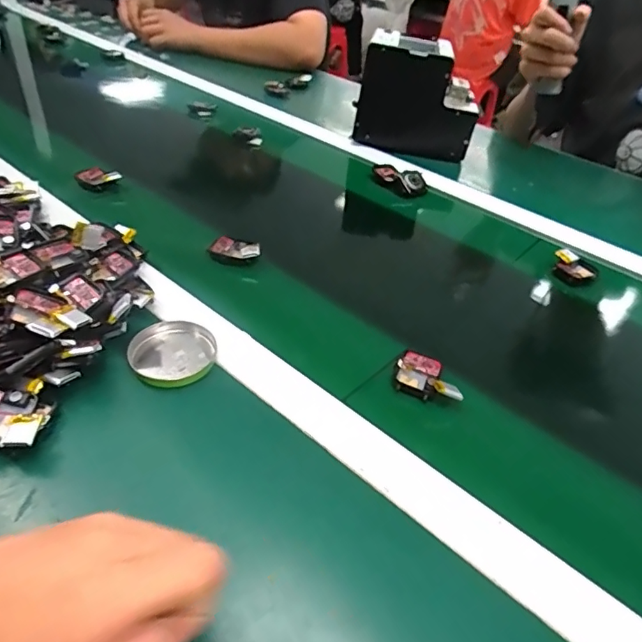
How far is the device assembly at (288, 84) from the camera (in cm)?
100.5
